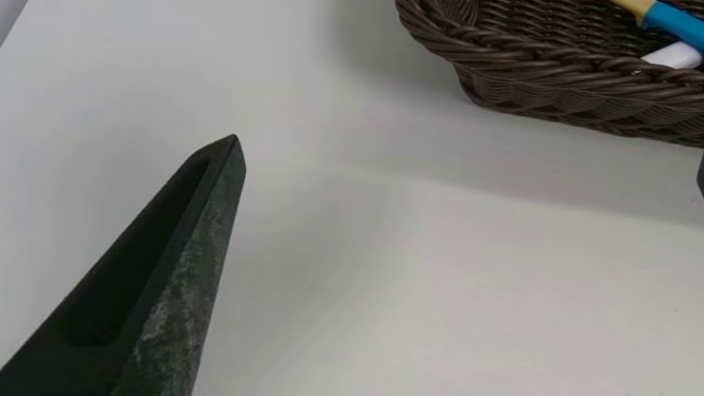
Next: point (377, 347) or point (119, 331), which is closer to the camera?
point (119, 331)
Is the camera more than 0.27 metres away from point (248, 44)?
yes
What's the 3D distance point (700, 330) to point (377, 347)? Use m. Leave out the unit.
0.156
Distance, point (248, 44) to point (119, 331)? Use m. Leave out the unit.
0.305
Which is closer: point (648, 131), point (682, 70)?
point (682, 70)
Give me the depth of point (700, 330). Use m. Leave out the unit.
0.280
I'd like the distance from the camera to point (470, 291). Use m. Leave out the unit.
0.298
